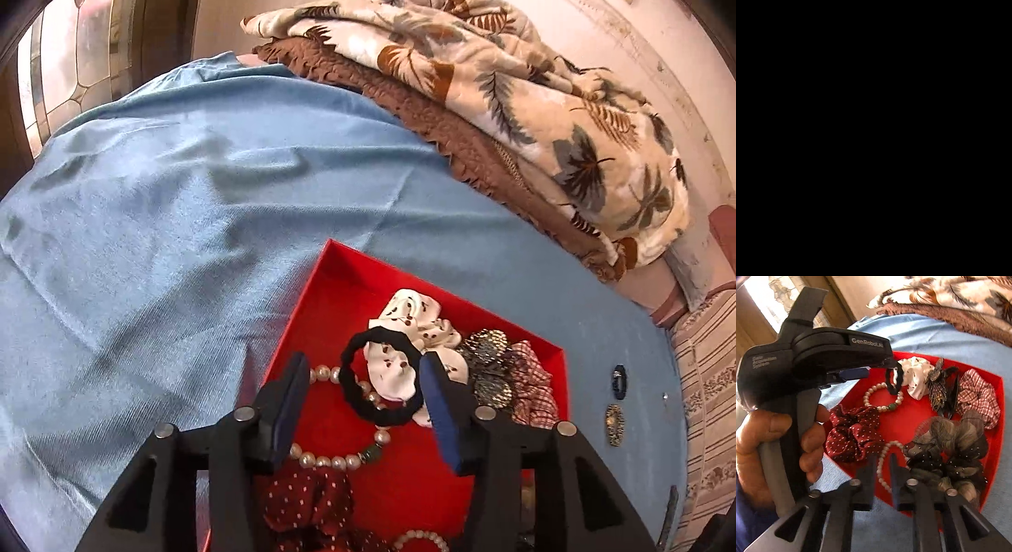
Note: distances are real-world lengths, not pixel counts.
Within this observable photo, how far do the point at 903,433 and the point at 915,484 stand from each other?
105 millimetres

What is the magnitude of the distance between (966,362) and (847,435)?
0.28 metres

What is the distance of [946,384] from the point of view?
0.15 m

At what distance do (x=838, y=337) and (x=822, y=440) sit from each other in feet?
0.25

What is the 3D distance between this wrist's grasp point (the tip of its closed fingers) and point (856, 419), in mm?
77

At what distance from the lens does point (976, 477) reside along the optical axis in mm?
82

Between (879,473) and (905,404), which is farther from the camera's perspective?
(905,404)

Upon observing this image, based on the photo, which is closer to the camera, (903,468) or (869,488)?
(869,488)

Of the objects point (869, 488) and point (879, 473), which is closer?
point (869, 488)

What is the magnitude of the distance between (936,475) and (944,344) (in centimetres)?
32.2

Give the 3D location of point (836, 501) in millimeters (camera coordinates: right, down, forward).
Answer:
(-22, 47, 58)

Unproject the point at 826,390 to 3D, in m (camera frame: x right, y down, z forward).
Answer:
(-0.120, -0.060, 0.313)

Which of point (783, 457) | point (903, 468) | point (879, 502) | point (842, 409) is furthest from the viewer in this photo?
point (842, 409)

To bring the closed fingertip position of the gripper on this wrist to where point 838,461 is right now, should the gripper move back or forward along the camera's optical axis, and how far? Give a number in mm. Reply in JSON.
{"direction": "forward", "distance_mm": 28}

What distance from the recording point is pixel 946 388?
0.485 ft

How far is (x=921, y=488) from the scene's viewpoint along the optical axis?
69 mm

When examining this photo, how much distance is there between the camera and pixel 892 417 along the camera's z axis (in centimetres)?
19.5

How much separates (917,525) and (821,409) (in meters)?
0.11

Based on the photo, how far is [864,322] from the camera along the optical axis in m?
0.54

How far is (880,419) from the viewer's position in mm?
201

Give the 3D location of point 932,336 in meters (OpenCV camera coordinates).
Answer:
(0.171, -0.237, 0.312)

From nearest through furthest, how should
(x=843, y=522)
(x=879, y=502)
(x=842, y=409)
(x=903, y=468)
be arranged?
(x=843, y=522)
(x=903, y=468)
(x=879, y=502)
(x=842, y=409)

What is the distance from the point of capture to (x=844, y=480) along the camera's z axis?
164 millimetres

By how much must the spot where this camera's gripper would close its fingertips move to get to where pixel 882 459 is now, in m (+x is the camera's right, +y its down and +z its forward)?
(0.003, 0.014, 0.034)

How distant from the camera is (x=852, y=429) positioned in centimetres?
17.1

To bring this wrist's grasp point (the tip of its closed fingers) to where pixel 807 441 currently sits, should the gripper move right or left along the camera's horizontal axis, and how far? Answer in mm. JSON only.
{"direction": "left", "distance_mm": 58}

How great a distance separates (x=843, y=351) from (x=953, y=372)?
0.546ft
